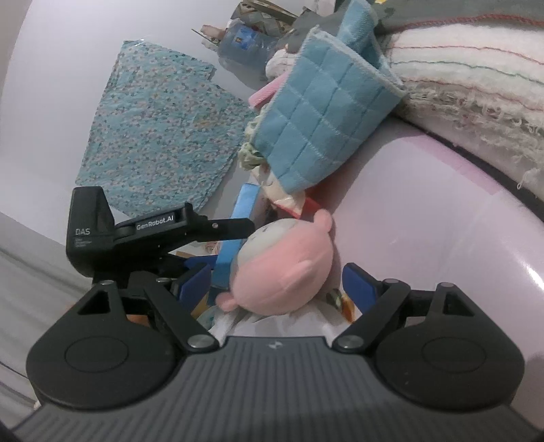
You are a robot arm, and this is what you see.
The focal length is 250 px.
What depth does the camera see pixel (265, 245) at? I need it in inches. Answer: Looks like 7.8 in.
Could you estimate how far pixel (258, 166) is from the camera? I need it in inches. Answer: About 10.7 in from the camera.
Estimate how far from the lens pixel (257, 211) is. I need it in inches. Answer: Estimated at 10.4 in.
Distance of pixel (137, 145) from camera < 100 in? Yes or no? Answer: Yes.
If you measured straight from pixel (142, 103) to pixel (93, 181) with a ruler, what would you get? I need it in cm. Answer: The distance is about 67.3 cm.
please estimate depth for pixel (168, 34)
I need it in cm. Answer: Its depth is about 134.6 cm.
